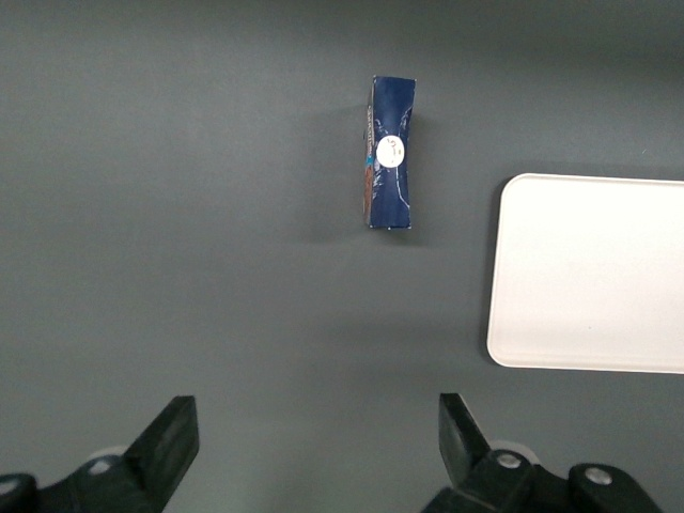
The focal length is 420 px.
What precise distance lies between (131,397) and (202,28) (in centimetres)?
50.6

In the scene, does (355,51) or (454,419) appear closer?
(454,419)

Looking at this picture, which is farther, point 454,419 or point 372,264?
point 372,264

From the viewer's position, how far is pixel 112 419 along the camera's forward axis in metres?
0.597

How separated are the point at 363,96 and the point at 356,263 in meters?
0.214

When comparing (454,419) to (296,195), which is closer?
(454,419)

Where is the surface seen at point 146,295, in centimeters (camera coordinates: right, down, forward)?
(-27.0, 4.6, 56.3)

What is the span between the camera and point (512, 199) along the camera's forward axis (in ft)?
1.779

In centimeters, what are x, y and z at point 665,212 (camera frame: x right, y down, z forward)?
(42.5, -6.6, 54.7)

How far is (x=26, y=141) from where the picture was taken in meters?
0.522

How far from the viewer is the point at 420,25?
508mm

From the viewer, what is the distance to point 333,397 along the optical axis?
1.951 ft

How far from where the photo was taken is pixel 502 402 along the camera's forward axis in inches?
23.58

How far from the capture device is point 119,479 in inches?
3.91

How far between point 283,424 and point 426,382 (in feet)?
0.710

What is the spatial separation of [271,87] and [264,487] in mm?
569

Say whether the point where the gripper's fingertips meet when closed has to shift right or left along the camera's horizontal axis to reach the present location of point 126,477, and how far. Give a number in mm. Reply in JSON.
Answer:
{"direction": "left", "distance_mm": 41}

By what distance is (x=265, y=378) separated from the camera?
58.7 centimetres

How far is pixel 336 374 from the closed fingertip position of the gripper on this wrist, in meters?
0.437

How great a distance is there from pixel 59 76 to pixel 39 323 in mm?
326

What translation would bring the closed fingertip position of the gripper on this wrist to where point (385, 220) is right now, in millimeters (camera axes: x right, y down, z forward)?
(57, -98, 298)

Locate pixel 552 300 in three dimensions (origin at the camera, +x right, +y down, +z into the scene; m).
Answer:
(0.283, 0.053, 0.564)

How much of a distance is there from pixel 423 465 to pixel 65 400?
530mm

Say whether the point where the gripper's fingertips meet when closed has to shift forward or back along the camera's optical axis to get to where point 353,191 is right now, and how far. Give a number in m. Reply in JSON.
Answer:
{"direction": "forward", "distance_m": 0.380}

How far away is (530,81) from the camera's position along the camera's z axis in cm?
51.9
